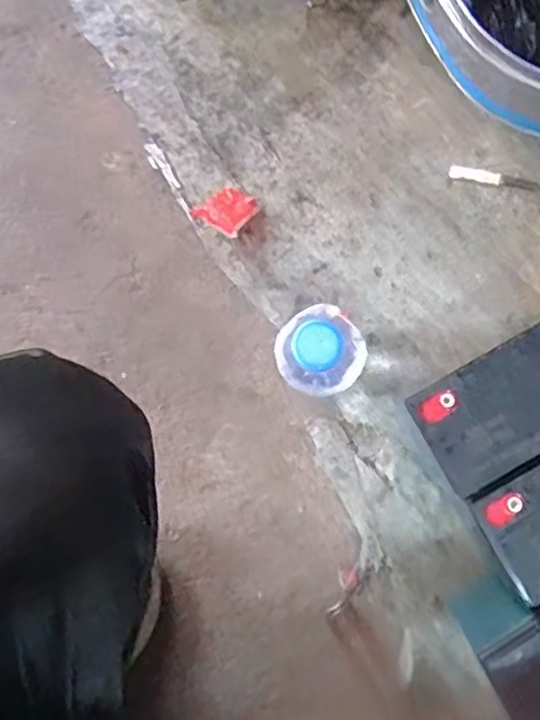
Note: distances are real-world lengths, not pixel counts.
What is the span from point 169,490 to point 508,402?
33.4cm

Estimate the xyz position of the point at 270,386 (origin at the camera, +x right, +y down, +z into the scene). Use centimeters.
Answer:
(0.1, 2.4, 64.4)

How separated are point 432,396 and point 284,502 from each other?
0.728 ft

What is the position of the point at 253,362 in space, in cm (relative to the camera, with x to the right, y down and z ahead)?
(-1.5, 0.2, 64.3)

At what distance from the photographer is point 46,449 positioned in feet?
0.97

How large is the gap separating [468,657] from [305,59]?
57.4cm

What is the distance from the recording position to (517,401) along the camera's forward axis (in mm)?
439

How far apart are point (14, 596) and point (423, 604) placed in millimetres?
396

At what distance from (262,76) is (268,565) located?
1.538 ft

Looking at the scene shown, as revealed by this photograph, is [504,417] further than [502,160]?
No

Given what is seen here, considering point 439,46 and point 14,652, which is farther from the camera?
point 439,46

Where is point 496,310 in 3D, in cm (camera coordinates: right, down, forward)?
(21.3, -4.6, 61.9)

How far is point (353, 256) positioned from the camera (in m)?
0.63

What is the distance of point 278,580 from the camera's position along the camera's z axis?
0.62 m

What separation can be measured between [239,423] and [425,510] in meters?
0.18

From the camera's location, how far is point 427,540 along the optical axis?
1.965 ft

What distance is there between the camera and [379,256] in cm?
63.1

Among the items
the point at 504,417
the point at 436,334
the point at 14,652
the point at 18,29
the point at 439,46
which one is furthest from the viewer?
the point at 18,29

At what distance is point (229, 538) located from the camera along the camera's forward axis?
0.64 m

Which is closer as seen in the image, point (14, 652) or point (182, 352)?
point (14, 652)

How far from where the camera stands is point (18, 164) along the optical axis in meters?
0.68

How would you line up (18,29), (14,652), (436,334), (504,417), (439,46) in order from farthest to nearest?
(18,29), (436,334), (439,46), (504,417), (14,652)

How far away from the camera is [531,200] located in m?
0.62
